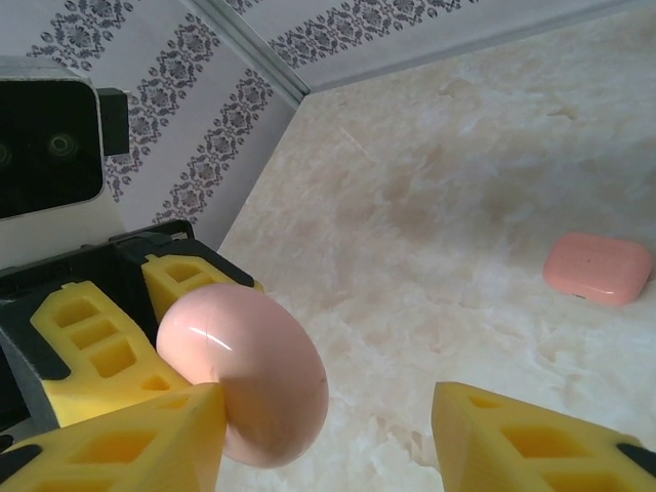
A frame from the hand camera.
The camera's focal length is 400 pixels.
Camera-to-point (336, 169) range, in inches? Roughly is fine.
Answer: 23 inches
whether point (248, 336) is farther from the viewer than the coral case at (598, 269)
(Y/N)
Answer: N
Estimate depth: point (465, 252). Use inches. Roughly is fine.
Answer: 14 inches
How far does point (73, 300) lie from the point of view of this shot, in inches? Roughly is fine.
Answer: 5 inches
I'd like to know how much farther point (339, 194) is than point (387, 469) from where the camera is. Use inches. Roughly is fine.
Answer: 9 inches
